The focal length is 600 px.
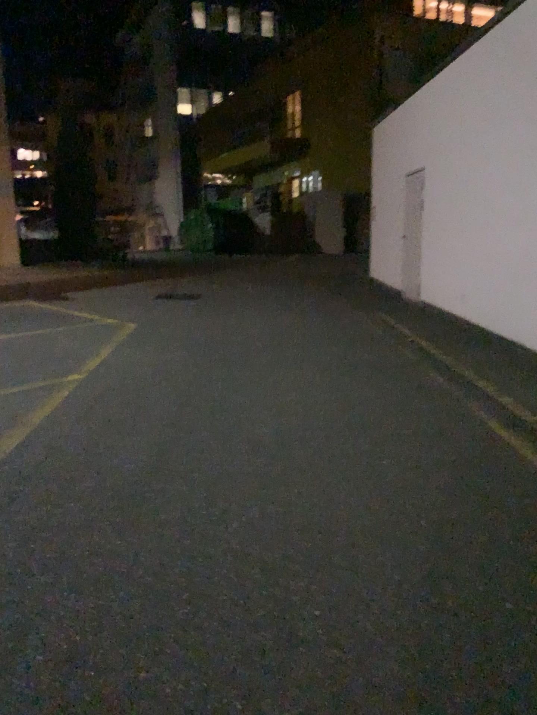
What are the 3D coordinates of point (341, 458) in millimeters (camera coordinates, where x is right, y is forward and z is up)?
(451, 3650, -663)

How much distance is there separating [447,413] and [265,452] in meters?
1.56

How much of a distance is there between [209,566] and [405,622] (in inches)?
32.1

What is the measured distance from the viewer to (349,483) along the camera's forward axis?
3.31m

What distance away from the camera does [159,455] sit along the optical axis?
367cm

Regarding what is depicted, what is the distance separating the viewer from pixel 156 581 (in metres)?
2.39

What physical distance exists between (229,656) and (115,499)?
130 cm

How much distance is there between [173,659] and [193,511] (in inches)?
40.3

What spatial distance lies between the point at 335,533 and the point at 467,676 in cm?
95

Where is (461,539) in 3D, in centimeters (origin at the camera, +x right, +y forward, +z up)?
(89, 274, -87)

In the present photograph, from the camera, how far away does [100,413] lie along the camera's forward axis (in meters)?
4.42

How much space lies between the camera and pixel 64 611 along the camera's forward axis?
86.8 inches

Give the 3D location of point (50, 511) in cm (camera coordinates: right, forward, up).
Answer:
(-107, 296, -80)

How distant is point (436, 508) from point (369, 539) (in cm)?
49

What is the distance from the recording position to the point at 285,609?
223cm

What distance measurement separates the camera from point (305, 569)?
8.14ft

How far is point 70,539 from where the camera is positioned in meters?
2.71

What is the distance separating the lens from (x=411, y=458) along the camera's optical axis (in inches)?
144
